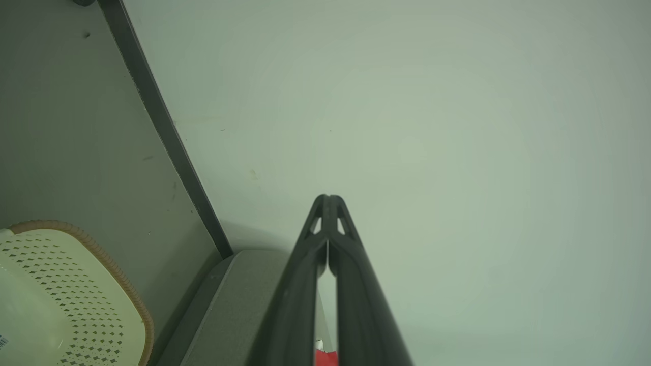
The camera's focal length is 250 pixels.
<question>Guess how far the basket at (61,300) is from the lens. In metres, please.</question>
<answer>0.367 metres.</answer>
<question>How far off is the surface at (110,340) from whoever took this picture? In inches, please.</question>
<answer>15.5 inches.</answer>
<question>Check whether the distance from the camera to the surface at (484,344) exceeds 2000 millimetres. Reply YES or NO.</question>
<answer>NO.</answer>
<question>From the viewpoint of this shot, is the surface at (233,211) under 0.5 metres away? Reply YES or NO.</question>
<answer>NO.</answer>
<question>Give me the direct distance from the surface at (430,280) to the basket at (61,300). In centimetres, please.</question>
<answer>90.0 centimetres.</answer>
